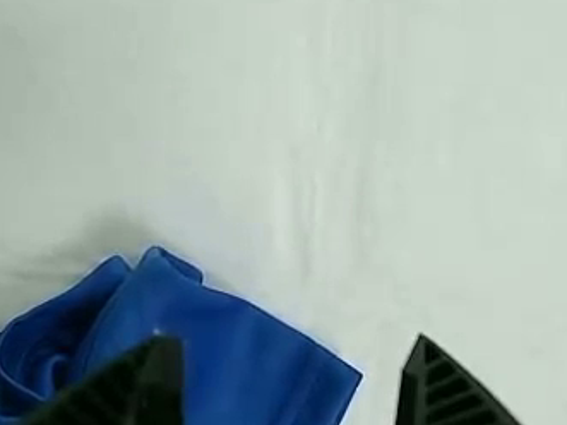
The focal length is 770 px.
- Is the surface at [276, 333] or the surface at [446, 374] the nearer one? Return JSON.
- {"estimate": "surface at [446, 374]"}
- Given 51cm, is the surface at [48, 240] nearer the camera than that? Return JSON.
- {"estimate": true}
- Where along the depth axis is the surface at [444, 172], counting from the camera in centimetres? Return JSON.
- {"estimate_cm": 26.3}
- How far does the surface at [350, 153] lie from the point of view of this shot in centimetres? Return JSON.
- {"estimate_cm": 26.4}
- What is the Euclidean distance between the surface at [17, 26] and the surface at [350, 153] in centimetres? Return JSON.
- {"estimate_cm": 12.5}
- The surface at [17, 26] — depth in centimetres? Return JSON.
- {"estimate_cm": 27.0}
